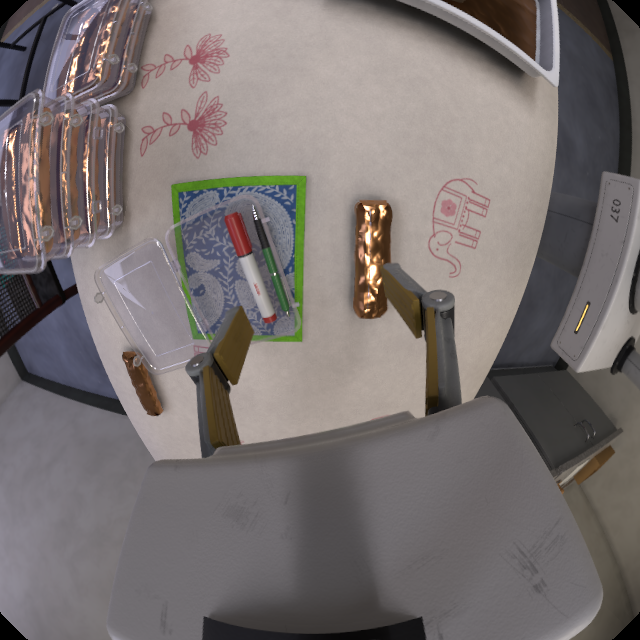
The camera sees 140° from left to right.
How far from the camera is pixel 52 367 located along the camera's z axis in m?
1.293

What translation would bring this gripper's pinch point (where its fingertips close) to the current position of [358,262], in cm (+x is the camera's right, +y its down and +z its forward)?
(4.6, -5.6, 11.0)

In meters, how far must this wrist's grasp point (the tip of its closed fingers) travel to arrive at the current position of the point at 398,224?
0.177

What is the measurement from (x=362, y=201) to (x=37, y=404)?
2.605 m

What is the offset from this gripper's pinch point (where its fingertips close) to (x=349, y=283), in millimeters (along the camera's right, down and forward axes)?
(40, -37, 143)

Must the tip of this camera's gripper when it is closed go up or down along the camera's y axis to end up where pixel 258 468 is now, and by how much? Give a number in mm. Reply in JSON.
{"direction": "down", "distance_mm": 39}

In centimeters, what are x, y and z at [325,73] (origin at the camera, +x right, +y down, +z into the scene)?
(0.6, -26.2, 19.0)

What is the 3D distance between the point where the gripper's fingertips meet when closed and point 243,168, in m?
0.188

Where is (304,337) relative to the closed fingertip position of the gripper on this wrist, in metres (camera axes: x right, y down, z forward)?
(-0.017, 0.031, 0.178)

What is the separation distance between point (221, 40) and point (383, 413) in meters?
0.603

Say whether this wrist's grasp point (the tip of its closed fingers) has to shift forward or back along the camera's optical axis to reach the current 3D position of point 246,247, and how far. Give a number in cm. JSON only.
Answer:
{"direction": "forward", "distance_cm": 9.3}

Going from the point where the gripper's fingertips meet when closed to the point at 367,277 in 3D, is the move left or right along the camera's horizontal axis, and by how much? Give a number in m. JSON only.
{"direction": "right", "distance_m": 0.057}

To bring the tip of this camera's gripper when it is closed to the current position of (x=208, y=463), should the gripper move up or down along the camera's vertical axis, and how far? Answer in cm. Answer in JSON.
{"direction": "down", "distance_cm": 4.2}

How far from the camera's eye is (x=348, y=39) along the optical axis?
0.166 metres

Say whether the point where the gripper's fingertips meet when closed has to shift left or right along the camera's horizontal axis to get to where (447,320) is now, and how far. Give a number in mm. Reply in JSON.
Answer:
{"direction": "right", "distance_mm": 63}

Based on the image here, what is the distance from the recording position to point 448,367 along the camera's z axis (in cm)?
8.8

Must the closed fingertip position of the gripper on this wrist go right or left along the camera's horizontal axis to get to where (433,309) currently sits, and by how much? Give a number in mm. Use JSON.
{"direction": "right", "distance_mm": 56}

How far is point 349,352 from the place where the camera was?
36.7 centimetres

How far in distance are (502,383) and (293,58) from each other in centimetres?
162.9

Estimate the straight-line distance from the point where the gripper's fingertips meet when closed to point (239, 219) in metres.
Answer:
0.151
